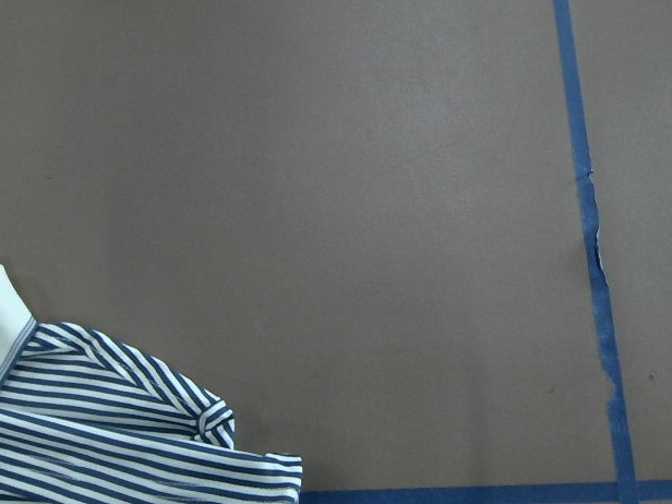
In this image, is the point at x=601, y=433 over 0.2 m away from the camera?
Yep
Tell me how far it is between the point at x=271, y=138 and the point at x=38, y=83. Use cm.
About 15.6 cm
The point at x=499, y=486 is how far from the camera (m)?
About 0.265 m
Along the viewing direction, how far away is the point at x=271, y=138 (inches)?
About 12.3 in
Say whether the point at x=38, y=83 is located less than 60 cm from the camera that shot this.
Yep
